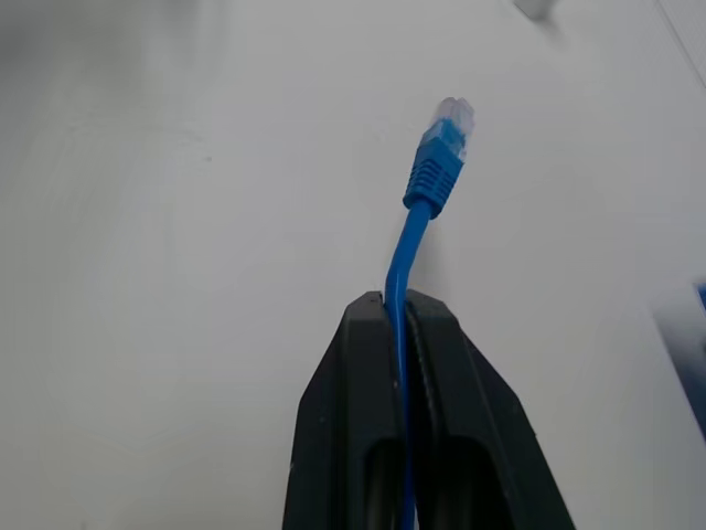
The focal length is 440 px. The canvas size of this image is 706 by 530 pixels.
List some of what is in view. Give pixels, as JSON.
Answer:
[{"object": "blue cable", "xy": [410, 236]}]

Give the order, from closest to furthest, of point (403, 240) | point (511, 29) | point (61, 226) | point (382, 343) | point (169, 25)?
point (382, 343) < point (403, 240) < point (61, 226) < point (169, 25) < point (511, 29)

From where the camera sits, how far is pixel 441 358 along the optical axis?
6.9cm

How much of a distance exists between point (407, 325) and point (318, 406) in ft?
0.076

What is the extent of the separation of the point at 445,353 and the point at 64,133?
158 millimetres

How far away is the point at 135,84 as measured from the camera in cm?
17.2

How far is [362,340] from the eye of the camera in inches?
2.86

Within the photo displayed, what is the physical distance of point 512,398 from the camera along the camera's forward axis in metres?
0.067

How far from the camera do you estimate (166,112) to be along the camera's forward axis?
0.169 m

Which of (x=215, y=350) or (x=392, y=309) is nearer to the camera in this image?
(x=392, y=309)

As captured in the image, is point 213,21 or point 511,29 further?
point 511,29

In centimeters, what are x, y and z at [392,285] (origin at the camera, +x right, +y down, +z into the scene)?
(0.9, 0.4, 8.9)

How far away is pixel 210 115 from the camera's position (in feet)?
0.568

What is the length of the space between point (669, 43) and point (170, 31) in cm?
32.0

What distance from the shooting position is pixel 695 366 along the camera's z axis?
7.02 inches

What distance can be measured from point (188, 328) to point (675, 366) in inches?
7.46

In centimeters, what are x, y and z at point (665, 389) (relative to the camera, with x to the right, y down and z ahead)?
(12.6, 4.9, 17.0)

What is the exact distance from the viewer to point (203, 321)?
134mm
